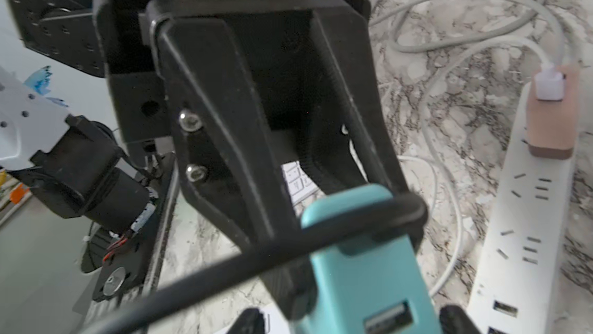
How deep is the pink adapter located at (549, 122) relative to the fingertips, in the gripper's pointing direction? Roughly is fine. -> Around 14 centimeters to go.
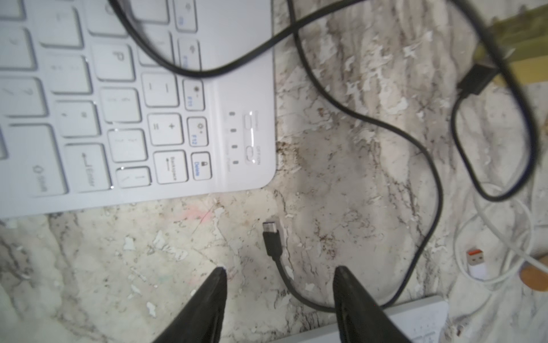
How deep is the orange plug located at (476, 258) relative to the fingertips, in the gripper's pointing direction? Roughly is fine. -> Around 7 centimeters to go.
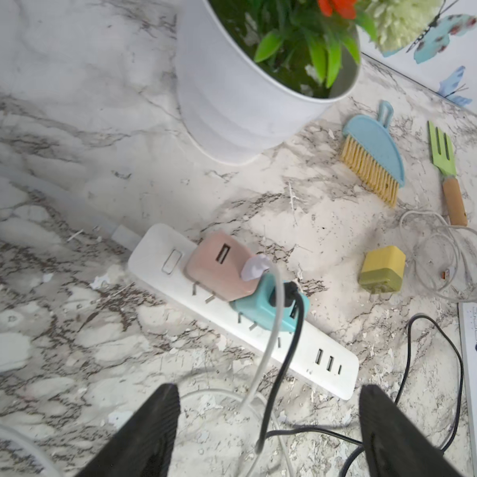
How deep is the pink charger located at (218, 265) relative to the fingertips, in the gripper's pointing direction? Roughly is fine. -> Around 8 centimeters to go.
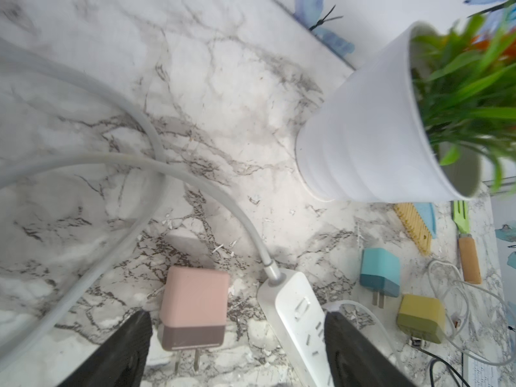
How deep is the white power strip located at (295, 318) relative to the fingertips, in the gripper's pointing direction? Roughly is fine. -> Around 6 centimeters to go.
